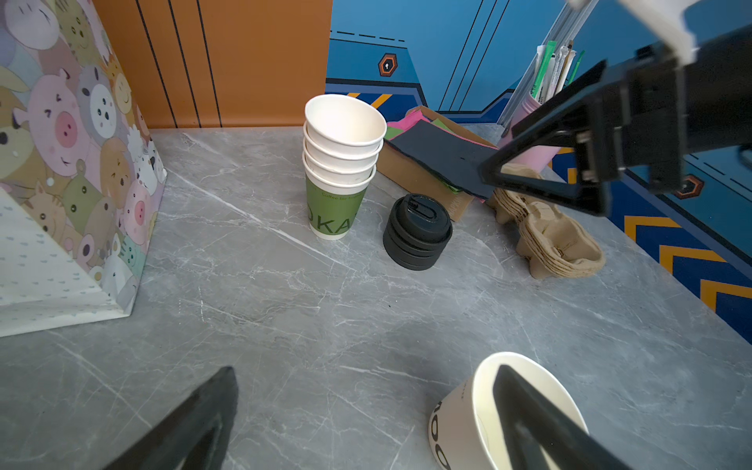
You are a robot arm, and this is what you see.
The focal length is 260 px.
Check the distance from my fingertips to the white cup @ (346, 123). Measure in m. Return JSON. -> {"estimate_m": 0.272}
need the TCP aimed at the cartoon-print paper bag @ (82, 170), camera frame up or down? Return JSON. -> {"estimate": "up"}
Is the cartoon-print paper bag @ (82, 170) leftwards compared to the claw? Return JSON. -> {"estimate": true}
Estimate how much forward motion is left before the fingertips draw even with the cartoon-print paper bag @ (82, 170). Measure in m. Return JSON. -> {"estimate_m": 0.143}
